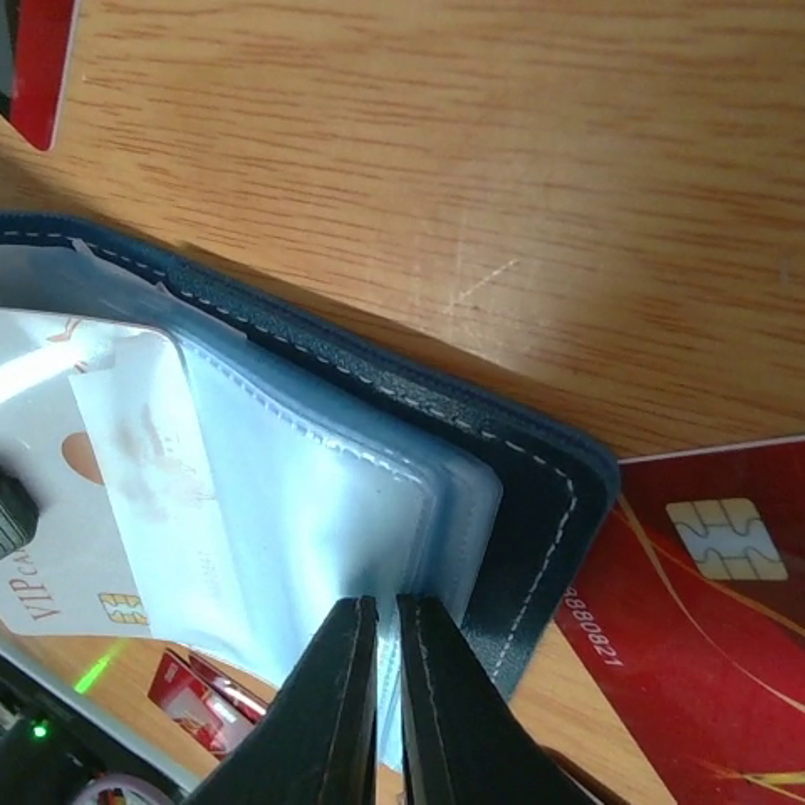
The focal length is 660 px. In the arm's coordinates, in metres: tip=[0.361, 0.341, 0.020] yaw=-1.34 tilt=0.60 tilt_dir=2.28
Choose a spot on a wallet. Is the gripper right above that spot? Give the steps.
Wallet: pixel (346, 443)
Going straight down, the gripper lands at: (388, 631)
Gap right in the picture ≈ -0.006 m
Gap up in the picture ≈ 0.034 m
Picture right, in the arm's axes = (cos(yaw), sin(yaw)) = (cos(-1.34), sin(-1.34)) = (0.229, -0.973)
Picture up, in the arm's axes = (-sin(yaw), cos(yaw)) = (0.973, 0.229)
Move = gap right · picture right + gap up · picture up = -0.006 · (0.229, -0.973) + 0.034 · (0.973, 0.229) = (0.032, 0.014) m
Goal = tip + move = (0.361, 0.341) + (0.032, 0.014) = (0.393, 0.355) m
Length of the move = √(0.032² + 0.014²) = 0.035 m
Lined up (within 0.02 m)? 0.035 ≥ 0.02, so no
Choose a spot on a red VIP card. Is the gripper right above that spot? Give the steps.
Red VIP card: pixel (742, 612)
Going straight down, the gripper lands at: (388, 631)
Gap right in the picture ≈ 0.039 m
Gap up in the picture ≈ 0.025 m
Picture right, in the arm's axes = (cos(yaw), sin(yaw)) = (cos(-1.34), sin(-1.34)) = (0.229, -0.973)
Picture up, in the arm's axes = (-sin(yaw), cos(yaw)) = (0.973, 0.229)
Move = gap right · picture right + gap up · picture up = 0.039 · (0.229, -0.973) + 0.025 · (0.973, 0.229) = (0.033, -0.032) m
Goal = tip + move = (0.361, 0.341) + (0.033, -0.032) = (0.394, 0.309) m
Length of the move = √(0.033² + (-0.032)²) = 0.046 m
Lined up (within 0.02 m)? 0.046 ≥ 0.02, so no
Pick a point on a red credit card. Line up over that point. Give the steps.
Red credit card: pixel (178, 691)
Going straight down, the gripper lands at: (388, 631)
Gap right in the picture ≈ -0.093 m
Gap up in the picture ≈ -0.142 m
Picture right, in the arm's axes = (cos(yaw), sin(yaw)) = (cos(-1.34), sin(-1.34)) = (0.229, -0.973)
Picture up, in the arm's axes = (-sin(yaw), cos(yaw)) = (0.973, 0.229)
Move = gap right · picture right + gap up · picture up = -0.093 · (0.229, -0.973) + (-0.142) · (0.973, 0.229) = (-0.159, 0.058) m
Goal = tip + move = (0.361, 0.341) + (-0.159, 0.058) = (0.202, 0.399) m
Length of the move = √((-0.159)² + 0.058²) = 0.169 m
Lined up before moving (within 0.02 m)? 0.169 ≥ 0.02, so no
